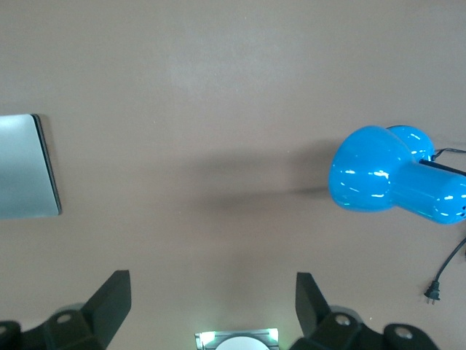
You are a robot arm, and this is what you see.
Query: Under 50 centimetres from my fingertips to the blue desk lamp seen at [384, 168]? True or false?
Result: true
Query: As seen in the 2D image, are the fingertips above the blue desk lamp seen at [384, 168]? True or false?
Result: false
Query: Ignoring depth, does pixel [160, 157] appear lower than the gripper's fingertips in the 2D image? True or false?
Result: false
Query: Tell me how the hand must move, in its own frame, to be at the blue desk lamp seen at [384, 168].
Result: 17.8 centimetres right, 5.1 centimetres up and 15.3 centimetres forward
